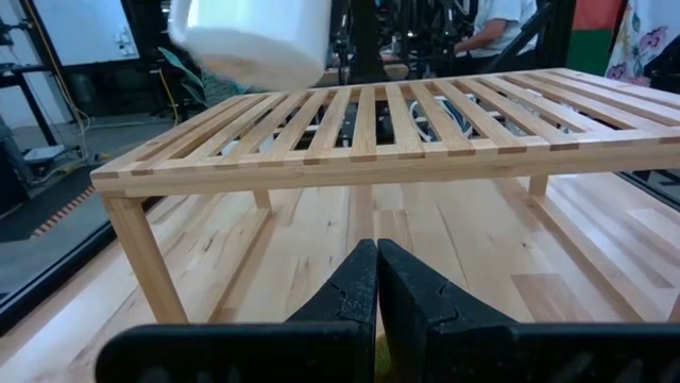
Could you figure out which of the surface at (495, 235) and the surface at (537, 311) is farther away?
Answer:
the surface at (495, 235)
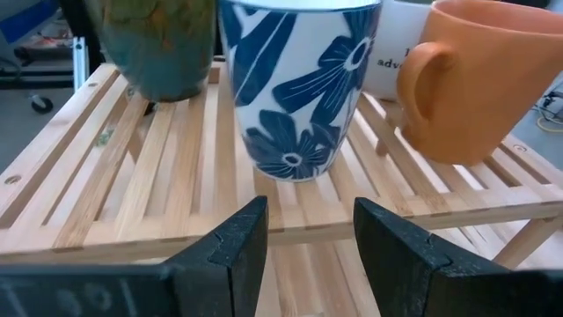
Could you figure out which of the surface at (174, 168) and the surface at (507, 66) is farther away?
Answer:
the surface at (174, 168)
